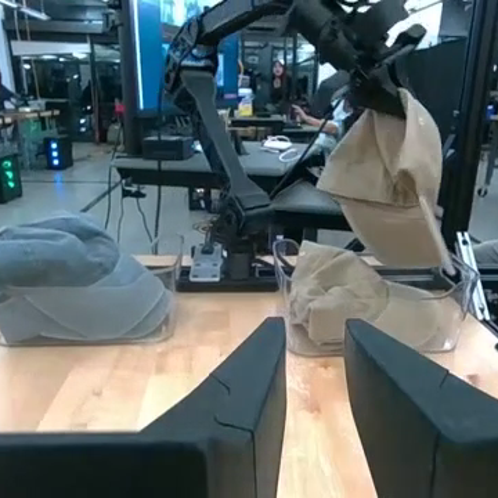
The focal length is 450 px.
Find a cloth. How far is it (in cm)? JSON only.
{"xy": [68, 291], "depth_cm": 55.5}
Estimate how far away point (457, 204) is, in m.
0.740
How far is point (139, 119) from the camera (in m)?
1.107
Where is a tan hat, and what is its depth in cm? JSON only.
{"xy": [339, 292], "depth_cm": 57.1}
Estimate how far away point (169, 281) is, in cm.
68.8
